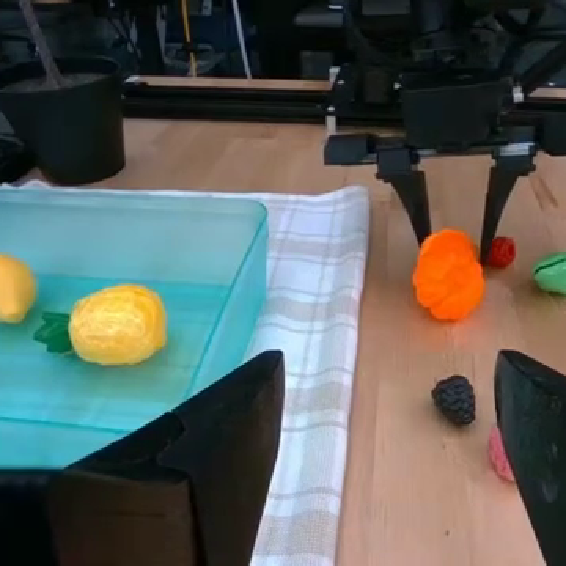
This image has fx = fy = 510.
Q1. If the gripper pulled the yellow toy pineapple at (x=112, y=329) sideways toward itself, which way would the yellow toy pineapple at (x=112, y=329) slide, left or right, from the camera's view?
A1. right

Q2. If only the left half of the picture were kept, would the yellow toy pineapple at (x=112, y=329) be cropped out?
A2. no

